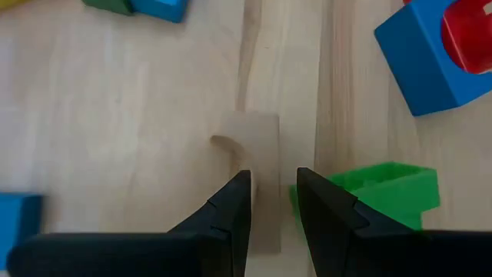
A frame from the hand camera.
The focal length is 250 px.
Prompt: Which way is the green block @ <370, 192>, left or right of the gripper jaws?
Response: Right.

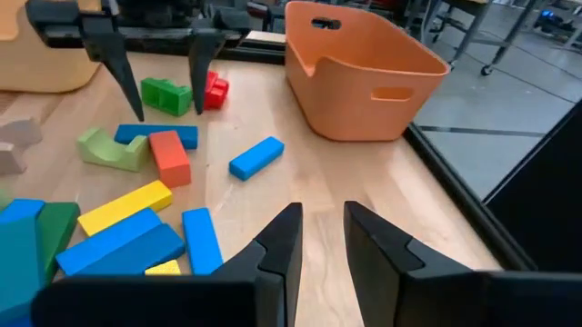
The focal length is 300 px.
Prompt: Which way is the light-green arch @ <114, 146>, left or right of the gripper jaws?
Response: Left.

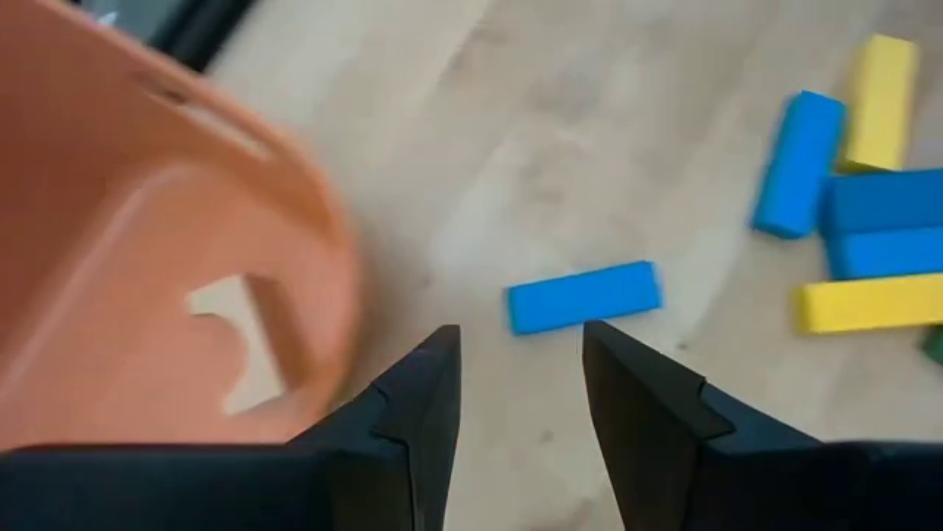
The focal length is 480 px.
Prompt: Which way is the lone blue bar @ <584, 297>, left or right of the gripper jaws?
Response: Right.

